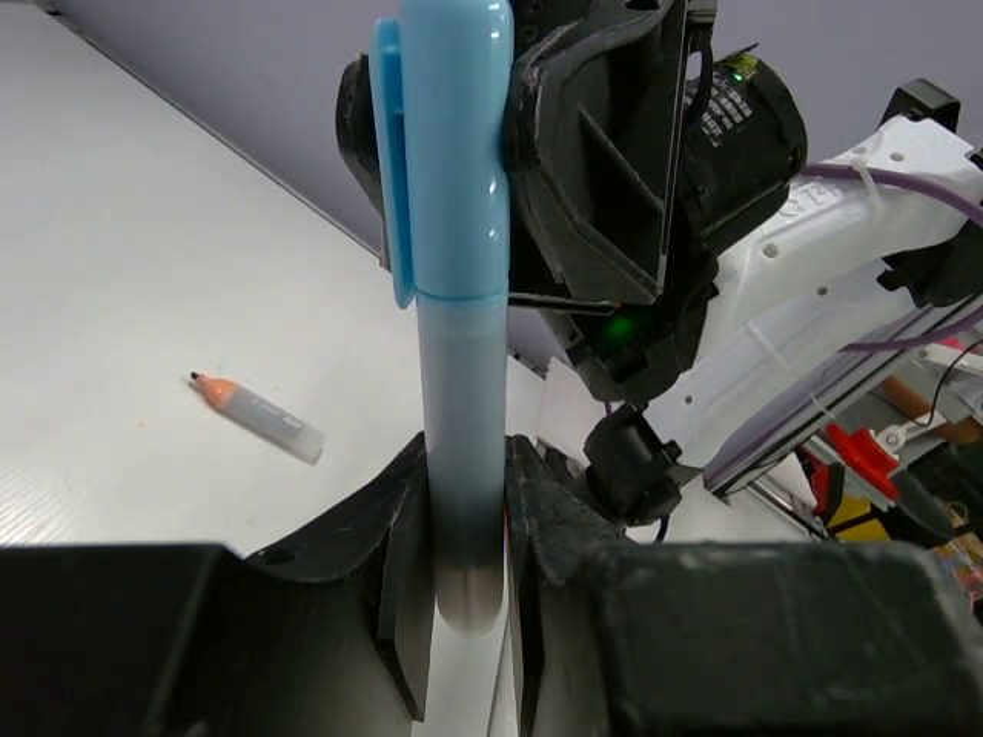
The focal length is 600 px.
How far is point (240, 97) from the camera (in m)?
0.708
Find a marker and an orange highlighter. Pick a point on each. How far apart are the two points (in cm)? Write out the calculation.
Marker: at (438, 60), depth ≈ 7.5 cm
Orange highlighter: at (231, 399), depth ≈ 41.9 cm
Difference across the image ≈ 18.7 cm
Depth difference = 41.9 − 7.5 = 34.4 cm
Total distance = √(difference across the image² + depth difference²) = √(18.7² + 34.4²) = 39.2 cm
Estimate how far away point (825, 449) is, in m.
1.219
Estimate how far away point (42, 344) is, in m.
0.369
